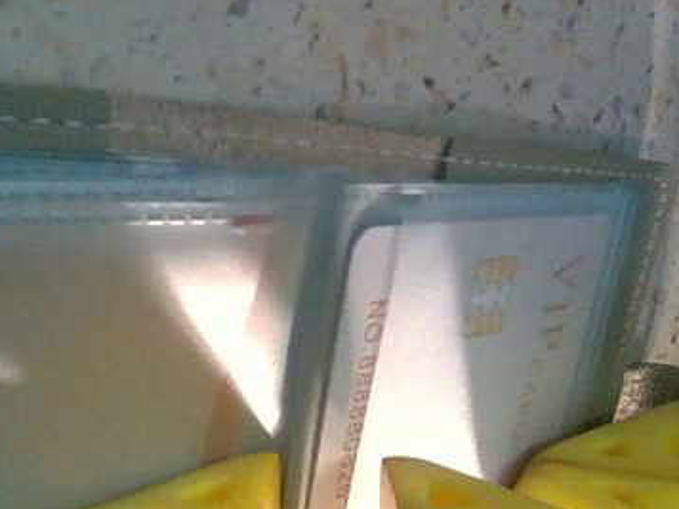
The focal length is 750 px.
If you measured straight from point 624,75 to point 349,454 with a ruler, what would you get? -> 0.075 meters.
In terms of distance from the camera, by what margin does point 624,75 exceed point 349,454? -> 0.023 meters.
Is distance camera to point 235,330 smaller than 0.037 meters? -> No.
Say the depth of point 277,183. -> 0.080 meters.
Say the depth of point 39,368. -> 0.070 meters.
Check whether the distance from the camera to point 199,100 exceeds 0.06 meters. -> Yes.
quick q: point 351,408 under 0.04 meters from the cam? -> No.
